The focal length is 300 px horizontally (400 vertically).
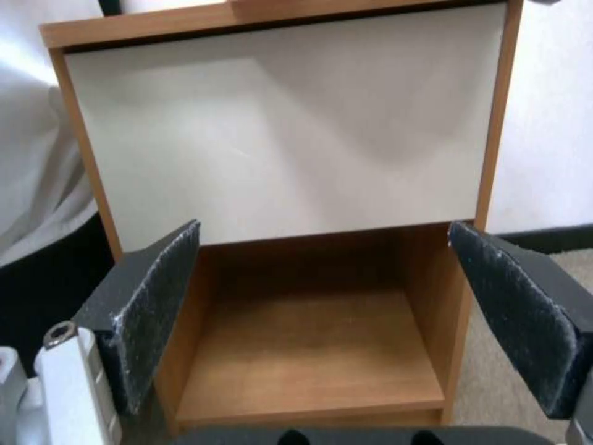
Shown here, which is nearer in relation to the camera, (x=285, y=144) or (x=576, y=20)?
(x=285, y=144)

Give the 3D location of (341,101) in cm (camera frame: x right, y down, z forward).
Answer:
(3.6, -7.4, 24.9)

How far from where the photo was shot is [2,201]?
0.828 ft

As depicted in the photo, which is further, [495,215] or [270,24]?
[495,215]

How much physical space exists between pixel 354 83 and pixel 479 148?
0.399 feet

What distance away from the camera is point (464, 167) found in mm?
270

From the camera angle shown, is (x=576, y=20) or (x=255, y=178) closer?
(x=255, y=178)

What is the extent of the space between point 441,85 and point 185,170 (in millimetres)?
225

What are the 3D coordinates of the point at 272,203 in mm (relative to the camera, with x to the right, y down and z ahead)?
(-23, -13, 283)

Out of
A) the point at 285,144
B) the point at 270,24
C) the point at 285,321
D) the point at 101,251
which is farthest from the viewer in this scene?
the point at 285,321

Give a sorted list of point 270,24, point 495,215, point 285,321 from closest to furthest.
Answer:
point 270,24 < point 285,321 < point 495,215

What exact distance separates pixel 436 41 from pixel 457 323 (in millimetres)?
235

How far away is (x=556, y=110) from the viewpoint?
0.575 meters

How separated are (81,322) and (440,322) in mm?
410

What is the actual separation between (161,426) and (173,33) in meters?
0.433

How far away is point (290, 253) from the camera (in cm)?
63.6

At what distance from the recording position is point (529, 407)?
0.455 m

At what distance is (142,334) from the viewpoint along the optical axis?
7.9cm

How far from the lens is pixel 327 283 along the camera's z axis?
1.867 ft

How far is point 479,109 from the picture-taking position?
0.824 ft

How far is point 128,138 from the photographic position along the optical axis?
0.261m

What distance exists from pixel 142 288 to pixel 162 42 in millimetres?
207

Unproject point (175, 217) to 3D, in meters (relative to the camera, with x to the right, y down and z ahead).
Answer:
(-0.117, -0.003, 0.289)
